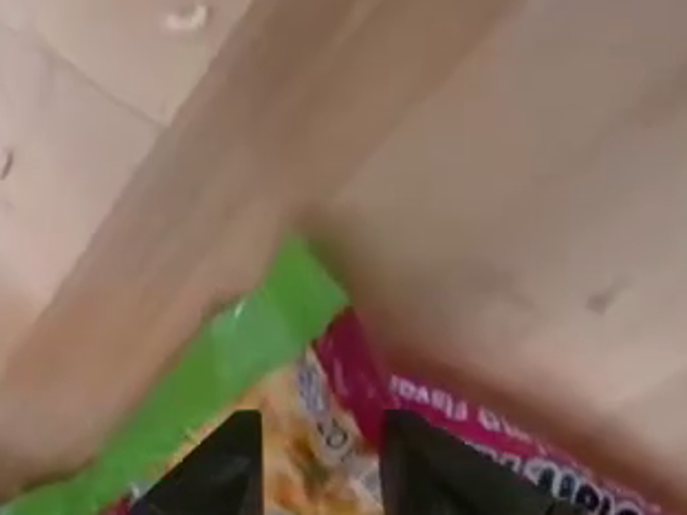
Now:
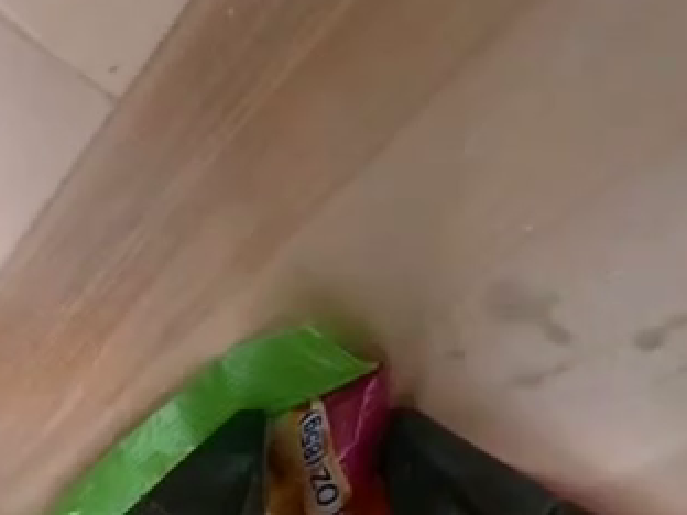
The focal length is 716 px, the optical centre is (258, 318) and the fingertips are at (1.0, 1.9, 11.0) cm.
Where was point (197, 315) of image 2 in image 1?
[234, 286]
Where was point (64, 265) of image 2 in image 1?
[129, 255]
